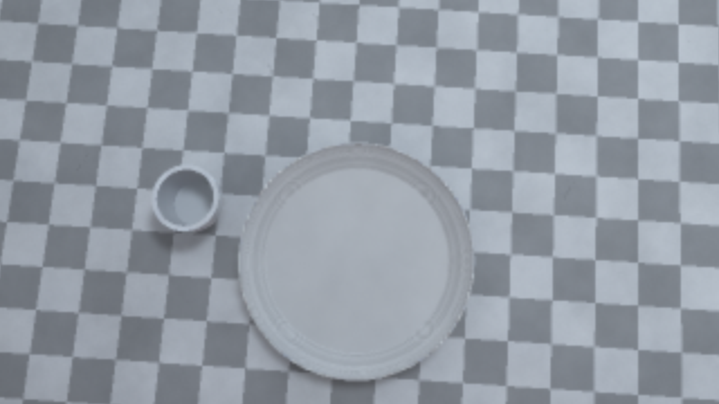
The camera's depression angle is 82 deg.
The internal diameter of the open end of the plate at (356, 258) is 18 centimetres.
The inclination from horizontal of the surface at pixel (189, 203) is 1 deg.
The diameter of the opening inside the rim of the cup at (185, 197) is 4 centimetres.
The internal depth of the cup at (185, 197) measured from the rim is 3 centimetres.
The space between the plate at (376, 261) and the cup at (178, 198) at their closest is 2 centimetres.
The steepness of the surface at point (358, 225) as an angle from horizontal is 0 deg.
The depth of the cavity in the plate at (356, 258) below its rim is 1 centimetre.
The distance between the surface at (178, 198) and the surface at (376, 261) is 16 centimetres.
